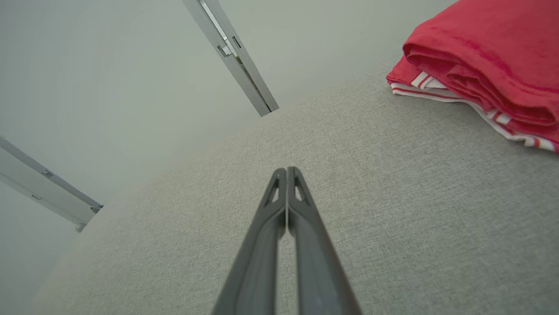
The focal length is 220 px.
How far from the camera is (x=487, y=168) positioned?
15.8 centimetres

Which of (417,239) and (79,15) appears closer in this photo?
(417,239)

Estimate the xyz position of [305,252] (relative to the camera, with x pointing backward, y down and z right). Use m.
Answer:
(-0.064, 0.029, 0.008)

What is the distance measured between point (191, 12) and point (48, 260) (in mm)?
1233

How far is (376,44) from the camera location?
63.2 cm

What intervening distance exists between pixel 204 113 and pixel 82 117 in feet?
1.51

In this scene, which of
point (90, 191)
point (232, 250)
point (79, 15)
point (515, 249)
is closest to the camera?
point (515, 249)

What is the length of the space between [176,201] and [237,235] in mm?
171

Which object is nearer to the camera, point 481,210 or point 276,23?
point 481,210

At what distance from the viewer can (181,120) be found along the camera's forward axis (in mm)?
785

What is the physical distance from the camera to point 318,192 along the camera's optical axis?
21.9 cm

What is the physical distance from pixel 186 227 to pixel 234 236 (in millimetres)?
91

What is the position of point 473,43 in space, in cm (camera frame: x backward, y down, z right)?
(-16.4, -8.9, 15.5)

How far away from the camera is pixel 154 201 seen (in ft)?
1.30

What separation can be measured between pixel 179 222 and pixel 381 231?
0.26m

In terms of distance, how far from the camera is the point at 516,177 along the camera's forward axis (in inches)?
5.71

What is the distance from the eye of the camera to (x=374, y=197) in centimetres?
18.6

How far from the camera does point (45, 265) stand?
0.89 meters

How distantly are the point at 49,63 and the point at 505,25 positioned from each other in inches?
41.76

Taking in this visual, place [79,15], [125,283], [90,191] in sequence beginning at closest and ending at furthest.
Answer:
1. [125,283]
2. [79,15]
3. [90,191]

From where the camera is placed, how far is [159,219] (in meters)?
0.34

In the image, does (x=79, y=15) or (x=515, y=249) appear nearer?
(x=515, y=249)

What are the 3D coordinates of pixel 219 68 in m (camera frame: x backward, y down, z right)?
(-0.675, -0.275, -0.189)
